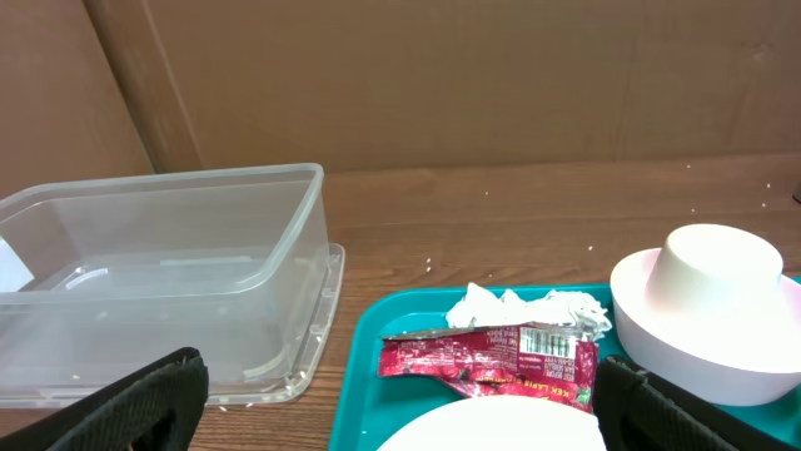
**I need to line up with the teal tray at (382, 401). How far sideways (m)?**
0.013 metres to the left

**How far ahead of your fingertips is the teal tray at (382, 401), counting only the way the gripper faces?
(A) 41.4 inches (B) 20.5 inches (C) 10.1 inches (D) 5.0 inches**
(D)

